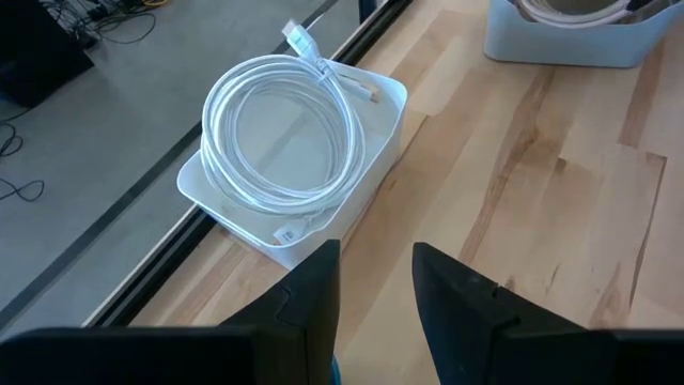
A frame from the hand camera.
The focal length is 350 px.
How much space is there between your fingertips and the white coil at (280, 134)? Measure in cm.
30.4 centimetres.
In the left-right direction, how far is the white bin at (379, 134) from the fingers? Measure in cm.
Right 2.3 centimetres.
Tool tip moves 10 centimetres along its heading. Still short of the white bin at (379, 134) afterwards? (Y/N)
Y.
